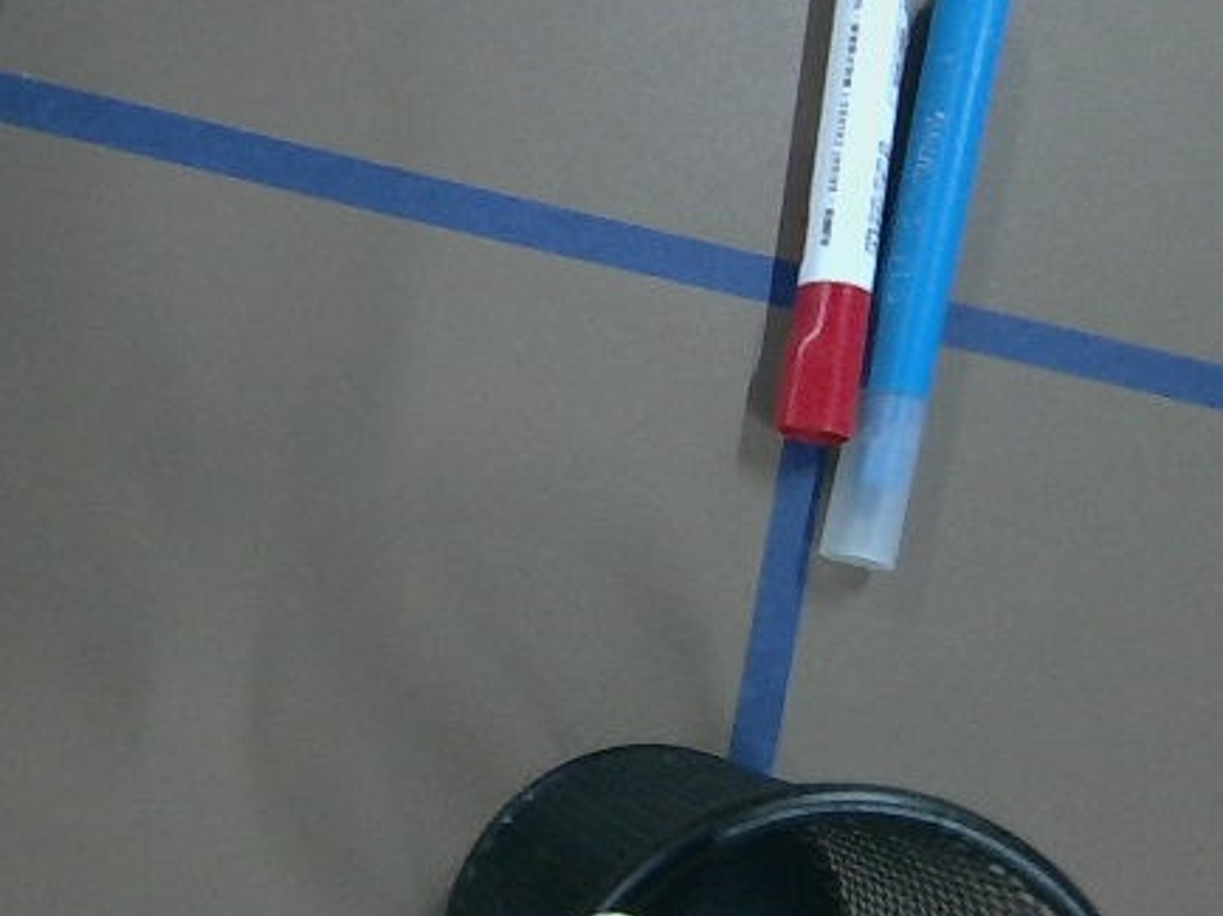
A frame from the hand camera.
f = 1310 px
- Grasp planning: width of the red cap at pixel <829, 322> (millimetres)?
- 15 millimeters
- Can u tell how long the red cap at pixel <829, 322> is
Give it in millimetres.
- 32 millimeters
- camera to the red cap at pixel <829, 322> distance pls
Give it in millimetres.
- 267 millimeters
